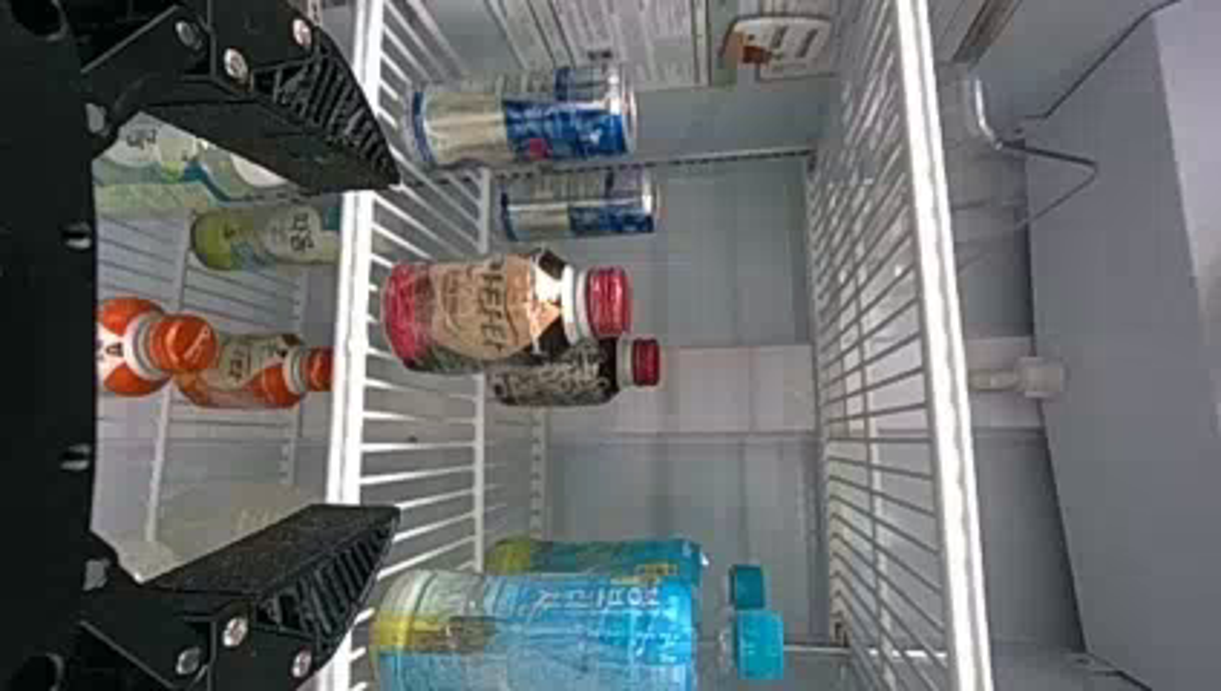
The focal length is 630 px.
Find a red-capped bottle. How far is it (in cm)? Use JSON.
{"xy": [505, 309], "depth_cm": 31.7}
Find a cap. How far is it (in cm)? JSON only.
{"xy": [761, 626], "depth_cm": 30.7}
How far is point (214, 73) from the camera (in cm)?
11.1
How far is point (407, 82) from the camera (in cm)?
37.0
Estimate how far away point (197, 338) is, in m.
0.394
